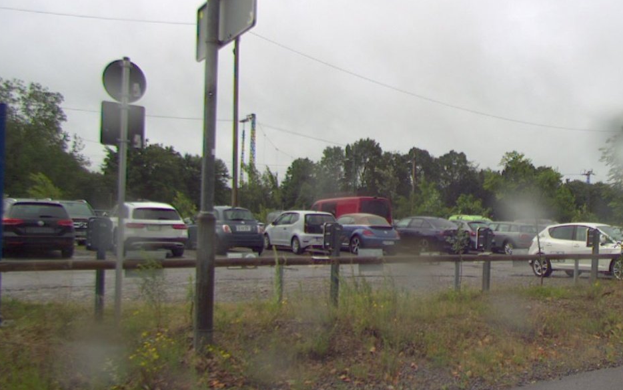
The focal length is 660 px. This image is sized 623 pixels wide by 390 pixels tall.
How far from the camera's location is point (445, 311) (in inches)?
308

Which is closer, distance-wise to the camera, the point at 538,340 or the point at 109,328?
the point at 109,328

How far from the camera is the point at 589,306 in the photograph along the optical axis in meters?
8.50

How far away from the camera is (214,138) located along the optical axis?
6.16 m

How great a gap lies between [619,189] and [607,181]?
283mm

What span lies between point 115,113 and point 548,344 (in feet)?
16.9

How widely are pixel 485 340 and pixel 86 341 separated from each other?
3.99 meters

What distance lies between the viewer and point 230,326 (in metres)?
6.28

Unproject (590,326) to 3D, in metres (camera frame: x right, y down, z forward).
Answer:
(3.51, 1.58, 7.83)

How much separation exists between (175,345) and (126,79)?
8.93 ft

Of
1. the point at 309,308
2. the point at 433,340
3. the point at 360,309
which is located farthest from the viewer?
the point at 309,308

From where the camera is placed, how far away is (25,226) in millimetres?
17929

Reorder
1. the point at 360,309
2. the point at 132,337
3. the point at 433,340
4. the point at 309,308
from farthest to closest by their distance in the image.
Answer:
the point at 309,308
the point at 360,309
the point at 433,340
the point at 132,337

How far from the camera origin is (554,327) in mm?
7591

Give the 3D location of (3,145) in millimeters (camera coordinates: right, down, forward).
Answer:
(-3192, -479, 7762)

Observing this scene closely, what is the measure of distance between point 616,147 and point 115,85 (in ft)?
29.5

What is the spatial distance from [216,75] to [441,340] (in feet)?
11.1

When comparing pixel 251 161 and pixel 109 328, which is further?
pixel 251 161

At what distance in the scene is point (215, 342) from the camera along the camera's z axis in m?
5.95

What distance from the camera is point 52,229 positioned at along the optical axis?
59.0 ft

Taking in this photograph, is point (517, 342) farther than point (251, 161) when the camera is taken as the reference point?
No

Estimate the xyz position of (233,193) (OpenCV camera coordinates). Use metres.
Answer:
(-2.84, -0.01, 26.07)

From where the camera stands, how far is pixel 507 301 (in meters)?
7.95
